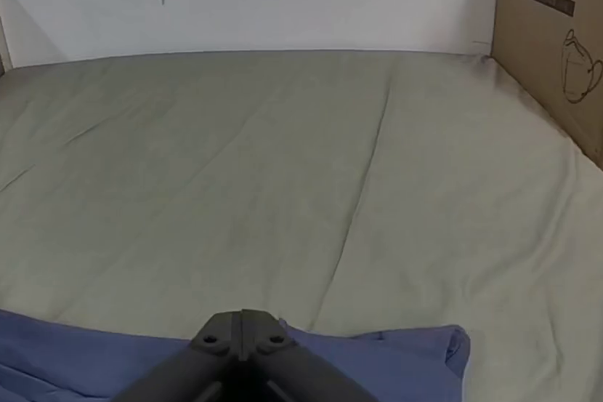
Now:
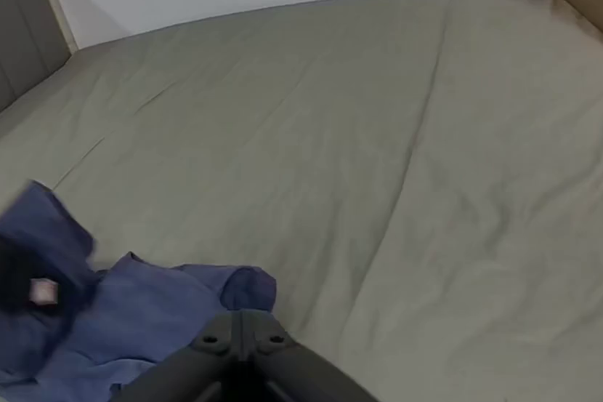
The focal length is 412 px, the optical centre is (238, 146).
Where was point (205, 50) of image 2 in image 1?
[142, 88]
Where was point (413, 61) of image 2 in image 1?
[354, 123]
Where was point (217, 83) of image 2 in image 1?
[151, 125]
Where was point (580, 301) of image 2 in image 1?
[522, 380]
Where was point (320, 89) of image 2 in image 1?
[258, 143]
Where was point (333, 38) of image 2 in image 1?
[275, 91]
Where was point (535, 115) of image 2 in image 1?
[477, 189]
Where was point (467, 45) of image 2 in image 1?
[410, 112]
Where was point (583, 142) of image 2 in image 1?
[524, 218]
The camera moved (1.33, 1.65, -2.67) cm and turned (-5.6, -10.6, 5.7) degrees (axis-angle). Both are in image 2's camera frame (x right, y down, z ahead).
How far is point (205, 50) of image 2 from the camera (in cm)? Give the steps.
Same point in image 1: (142, 88)
Lens distortion: small
Without the rotation = (142, 88) rotated by (5.6, 10.6, -5.7) degrees = (212, 54)
Parallax in x = 212 − 205 = 7 px, too small to triangulate
Estimated depth ≈ 92.7 cm
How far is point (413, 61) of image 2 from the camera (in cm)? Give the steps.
Same point in image 1: (354, 123)
Lens distortion: too large to triangulate
Estimated depth ≈ 62.6 cm
